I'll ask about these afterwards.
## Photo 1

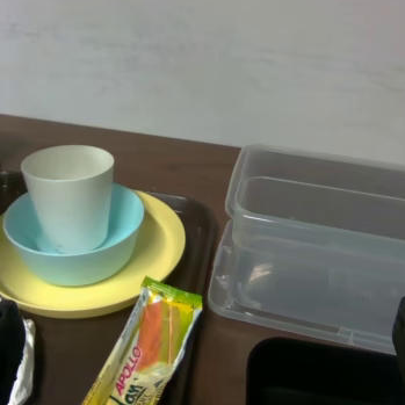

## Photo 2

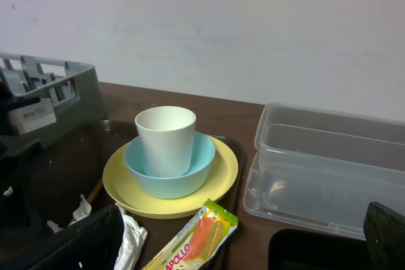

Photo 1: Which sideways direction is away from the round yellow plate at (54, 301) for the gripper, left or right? Right
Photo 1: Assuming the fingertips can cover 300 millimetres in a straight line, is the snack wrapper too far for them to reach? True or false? False
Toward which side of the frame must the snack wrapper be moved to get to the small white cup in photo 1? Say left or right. Left
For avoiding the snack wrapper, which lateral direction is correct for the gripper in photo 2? Right
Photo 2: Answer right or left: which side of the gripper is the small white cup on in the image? Left
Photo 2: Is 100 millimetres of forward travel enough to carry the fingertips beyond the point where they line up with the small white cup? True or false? False
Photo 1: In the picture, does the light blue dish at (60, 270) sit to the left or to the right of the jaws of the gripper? Left
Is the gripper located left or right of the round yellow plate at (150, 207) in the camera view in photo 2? Right
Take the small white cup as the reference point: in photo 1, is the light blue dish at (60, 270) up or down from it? Down
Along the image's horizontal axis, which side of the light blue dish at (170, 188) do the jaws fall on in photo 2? Right
